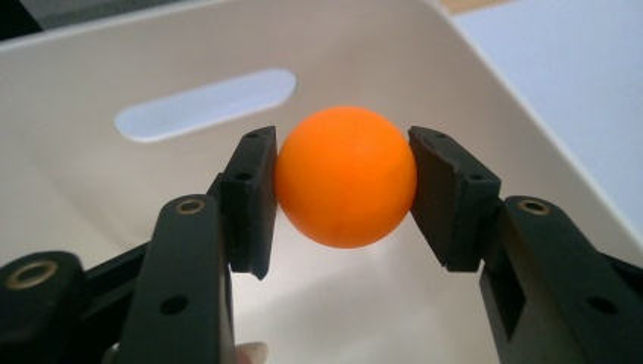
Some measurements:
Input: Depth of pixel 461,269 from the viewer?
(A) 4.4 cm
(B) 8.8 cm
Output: B
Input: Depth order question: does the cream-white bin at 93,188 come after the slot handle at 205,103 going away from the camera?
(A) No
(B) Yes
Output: A
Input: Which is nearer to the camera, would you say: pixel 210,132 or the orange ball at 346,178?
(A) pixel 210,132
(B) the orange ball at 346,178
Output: B
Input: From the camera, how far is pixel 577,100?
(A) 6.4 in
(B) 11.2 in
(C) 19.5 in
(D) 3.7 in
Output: B
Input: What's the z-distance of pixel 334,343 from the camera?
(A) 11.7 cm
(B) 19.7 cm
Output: B
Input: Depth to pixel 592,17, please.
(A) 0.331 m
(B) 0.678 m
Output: A
